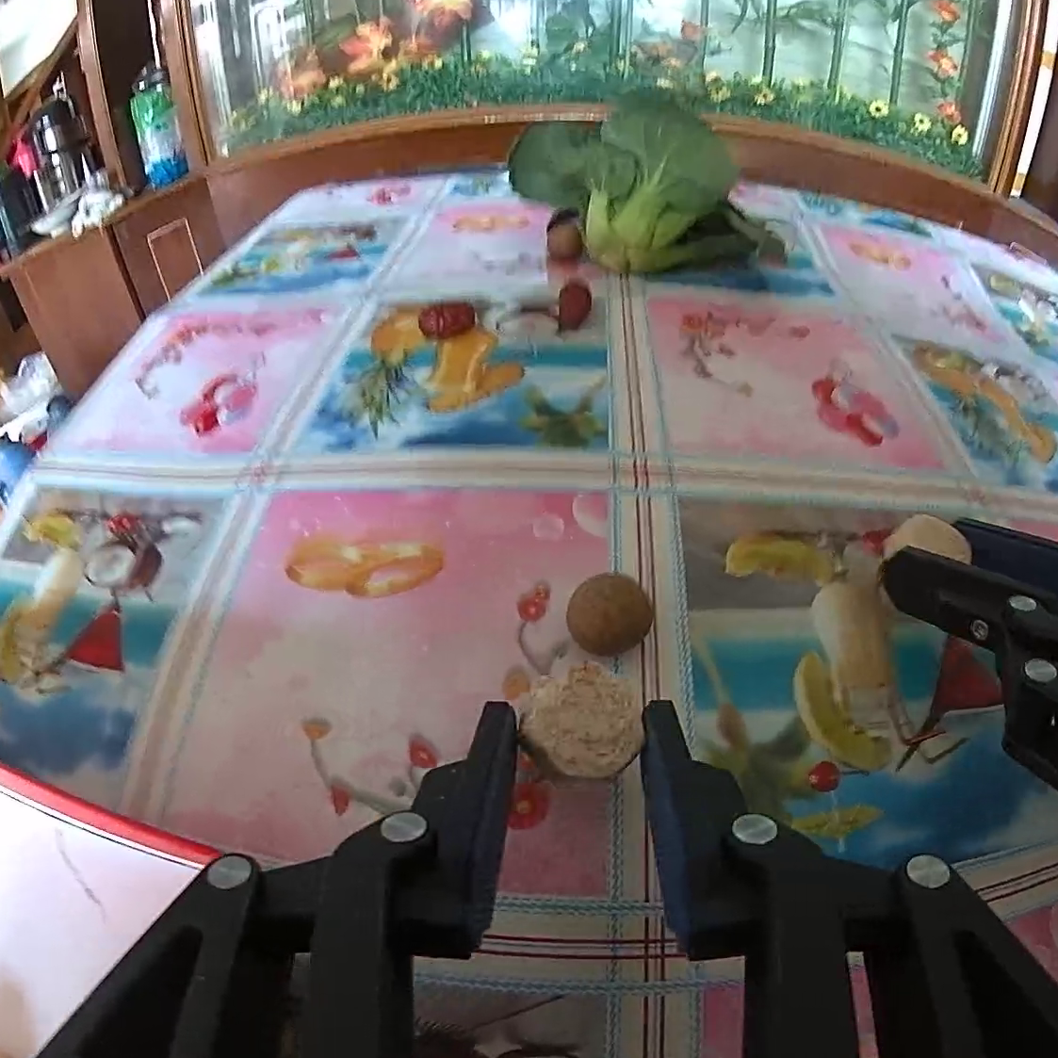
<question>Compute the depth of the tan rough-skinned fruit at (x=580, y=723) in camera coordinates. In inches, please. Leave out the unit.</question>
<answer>4.4</answer>
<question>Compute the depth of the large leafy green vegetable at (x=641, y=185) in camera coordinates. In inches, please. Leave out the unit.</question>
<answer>10.2</answer>
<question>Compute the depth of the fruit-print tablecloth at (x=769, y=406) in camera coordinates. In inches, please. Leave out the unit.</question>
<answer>8.9</answer>
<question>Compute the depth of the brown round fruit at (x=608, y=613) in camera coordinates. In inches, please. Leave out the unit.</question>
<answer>5.8</answer>
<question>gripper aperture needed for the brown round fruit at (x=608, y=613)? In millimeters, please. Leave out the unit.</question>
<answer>22</answer>
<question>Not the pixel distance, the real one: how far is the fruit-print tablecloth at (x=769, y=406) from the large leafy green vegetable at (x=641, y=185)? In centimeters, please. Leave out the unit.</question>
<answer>15.0</answer>
